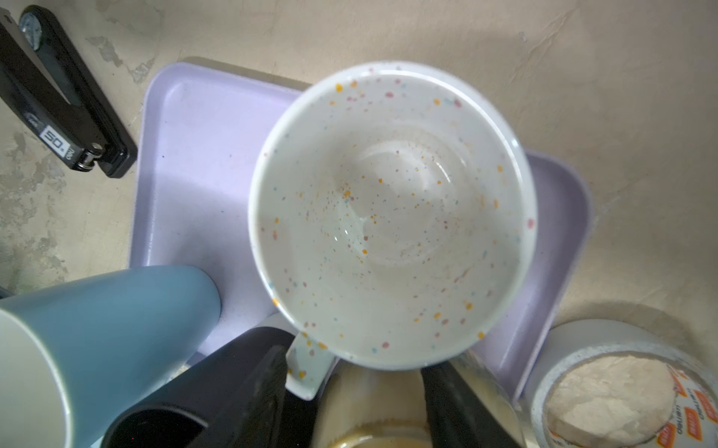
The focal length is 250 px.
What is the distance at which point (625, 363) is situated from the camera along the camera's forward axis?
0.496 ft

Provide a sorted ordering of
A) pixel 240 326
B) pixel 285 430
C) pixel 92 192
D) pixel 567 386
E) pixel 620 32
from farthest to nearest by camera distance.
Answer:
pixel 92 192 > pixel 240 326 > pixel 567 386 > pixel 620 32 > pixel 285 430

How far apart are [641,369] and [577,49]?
178mm

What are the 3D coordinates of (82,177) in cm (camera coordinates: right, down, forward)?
(-25.4, -3.8, 23.5)

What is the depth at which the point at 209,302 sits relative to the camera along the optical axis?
198mm

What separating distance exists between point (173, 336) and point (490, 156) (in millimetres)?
199

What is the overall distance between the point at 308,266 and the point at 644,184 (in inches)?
7.40

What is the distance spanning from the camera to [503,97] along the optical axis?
15.1cm

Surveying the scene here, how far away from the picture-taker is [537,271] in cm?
15.3

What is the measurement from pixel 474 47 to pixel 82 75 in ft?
1.016

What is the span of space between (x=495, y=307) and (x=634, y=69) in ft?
0.525

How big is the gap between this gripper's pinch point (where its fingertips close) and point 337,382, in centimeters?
3.4

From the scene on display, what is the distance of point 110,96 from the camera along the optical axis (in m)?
0.217

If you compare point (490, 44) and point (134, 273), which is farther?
point (134, 273)

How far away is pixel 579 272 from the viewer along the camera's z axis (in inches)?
6.00

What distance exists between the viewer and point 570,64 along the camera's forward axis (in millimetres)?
142

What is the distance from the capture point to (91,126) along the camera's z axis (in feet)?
0.666

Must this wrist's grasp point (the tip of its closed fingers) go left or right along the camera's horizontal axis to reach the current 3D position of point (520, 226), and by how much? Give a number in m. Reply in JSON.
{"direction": "right", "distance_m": 0.047}

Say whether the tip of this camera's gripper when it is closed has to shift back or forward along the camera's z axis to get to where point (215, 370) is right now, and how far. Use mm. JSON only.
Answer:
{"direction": "forward", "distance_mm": 30}

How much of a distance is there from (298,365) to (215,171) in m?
0.159

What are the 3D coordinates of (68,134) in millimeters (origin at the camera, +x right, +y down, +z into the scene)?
(-211, -60, 186)

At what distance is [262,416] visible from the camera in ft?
0.240

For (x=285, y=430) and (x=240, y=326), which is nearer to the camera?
(x=285, y=430)

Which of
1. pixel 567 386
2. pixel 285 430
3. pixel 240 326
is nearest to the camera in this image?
pixel 285 430

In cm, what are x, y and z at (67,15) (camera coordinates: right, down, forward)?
(-24.8, -16.6, 21.7)

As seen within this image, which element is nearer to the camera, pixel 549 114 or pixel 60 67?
pixel 549 114

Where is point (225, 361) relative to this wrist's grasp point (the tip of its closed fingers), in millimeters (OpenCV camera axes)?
(-66, 18, 37)
